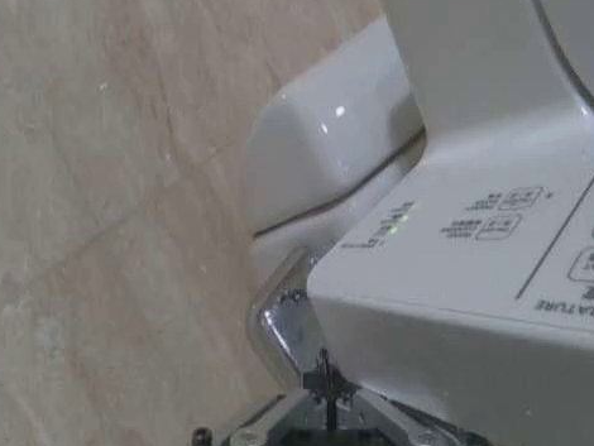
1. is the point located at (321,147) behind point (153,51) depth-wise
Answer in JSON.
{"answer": false}
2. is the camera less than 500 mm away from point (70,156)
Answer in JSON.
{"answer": true}
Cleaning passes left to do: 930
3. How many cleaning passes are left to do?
930 passes
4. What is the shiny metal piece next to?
It is next to the corner of the white button panel.
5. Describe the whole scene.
A glossy white fixture with a panel of printed buttons and small green lights fills the right side of the view. A shiny metal piece sits beside it, with beige marble-look tiles behind. Part of a dark and silver gripper shows at the bottom edge.
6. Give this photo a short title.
White control panel against beige tiles
